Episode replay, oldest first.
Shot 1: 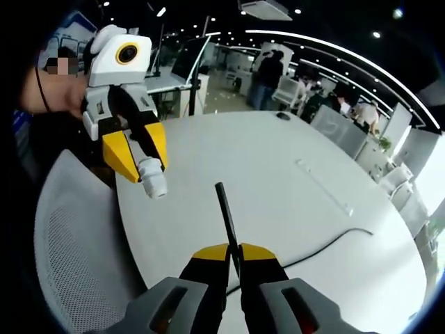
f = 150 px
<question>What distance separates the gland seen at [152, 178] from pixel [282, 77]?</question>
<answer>3065 mm</answer>
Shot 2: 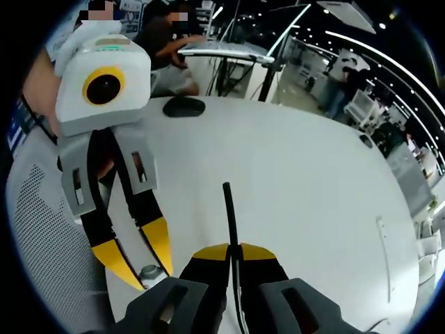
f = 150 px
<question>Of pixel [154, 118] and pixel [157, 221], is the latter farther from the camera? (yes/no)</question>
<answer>No</answer>
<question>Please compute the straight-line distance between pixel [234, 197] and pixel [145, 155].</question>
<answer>140 mm</answer>
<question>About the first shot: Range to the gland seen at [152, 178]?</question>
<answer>103 mm</answer>
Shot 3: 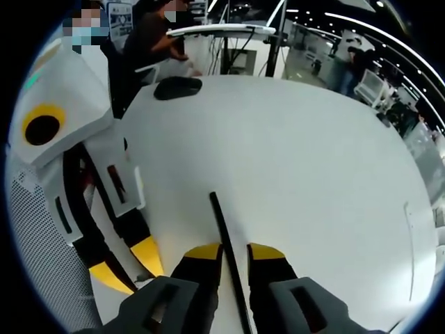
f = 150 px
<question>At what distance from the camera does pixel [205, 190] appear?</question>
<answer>152 mm</answer>
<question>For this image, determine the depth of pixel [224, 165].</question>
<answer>170 mm</answer>
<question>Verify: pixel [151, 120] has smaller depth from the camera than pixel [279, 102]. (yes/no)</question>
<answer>Yes</answer>
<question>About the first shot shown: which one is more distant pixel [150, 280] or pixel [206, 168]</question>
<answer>Pixel [206, 168]</answer>
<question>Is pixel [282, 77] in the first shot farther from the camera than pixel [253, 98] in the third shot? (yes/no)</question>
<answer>Yes</answer>
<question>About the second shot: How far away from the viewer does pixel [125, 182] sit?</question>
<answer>92 mm</answer>
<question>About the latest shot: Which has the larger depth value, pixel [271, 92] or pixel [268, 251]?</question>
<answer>Pixel [271, 92]</answer>
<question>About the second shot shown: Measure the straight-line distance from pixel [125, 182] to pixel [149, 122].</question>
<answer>243 mm</answer>
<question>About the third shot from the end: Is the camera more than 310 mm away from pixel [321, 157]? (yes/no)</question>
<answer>Yes</answer>
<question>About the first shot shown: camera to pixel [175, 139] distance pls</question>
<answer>485 mm</answer>
